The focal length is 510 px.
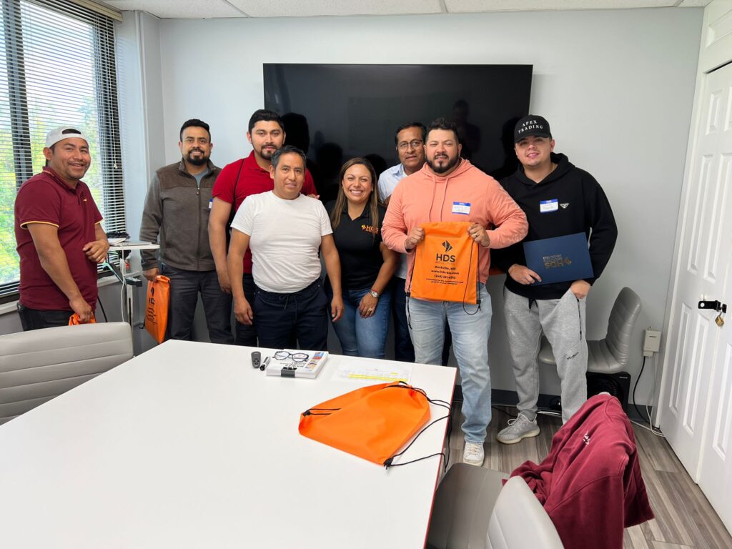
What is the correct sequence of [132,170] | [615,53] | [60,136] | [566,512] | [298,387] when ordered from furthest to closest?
[132,170], [615,53], [60,136], [298,387], [566,512]

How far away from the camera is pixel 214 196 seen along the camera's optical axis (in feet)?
10.0

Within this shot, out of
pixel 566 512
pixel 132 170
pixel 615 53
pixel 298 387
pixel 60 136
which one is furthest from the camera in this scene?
pixel 132 170

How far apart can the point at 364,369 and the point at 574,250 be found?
4.47ft

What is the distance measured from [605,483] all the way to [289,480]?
756 millimetres

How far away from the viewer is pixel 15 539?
1073mm

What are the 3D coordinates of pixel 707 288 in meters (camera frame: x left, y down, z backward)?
(-1.78, 0.07, -2.65)

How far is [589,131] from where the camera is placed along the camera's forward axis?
3176 mm

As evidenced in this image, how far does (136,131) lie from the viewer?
11.9 feet

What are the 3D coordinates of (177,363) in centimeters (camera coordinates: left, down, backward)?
(75, 35, -202)

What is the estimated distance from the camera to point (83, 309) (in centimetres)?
261

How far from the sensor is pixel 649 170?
3133 millimetres

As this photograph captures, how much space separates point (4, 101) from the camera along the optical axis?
2811 mm

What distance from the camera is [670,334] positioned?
312 centimetres

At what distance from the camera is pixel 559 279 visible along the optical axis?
2725 millimetres

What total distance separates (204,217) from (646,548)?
2.93 metres

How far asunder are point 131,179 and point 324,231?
182 centimetres

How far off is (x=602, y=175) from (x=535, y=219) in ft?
2.64

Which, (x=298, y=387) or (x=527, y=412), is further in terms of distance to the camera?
(x=527, y=412)

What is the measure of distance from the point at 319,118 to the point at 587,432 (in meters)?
2.66

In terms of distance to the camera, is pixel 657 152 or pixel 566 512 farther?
pixel 657 152

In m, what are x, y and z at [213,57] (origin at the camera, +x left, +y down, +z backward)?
(1.09, -1.55, -3.62)

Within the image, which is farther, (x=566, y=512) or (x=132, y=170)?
(x=132, y=170)
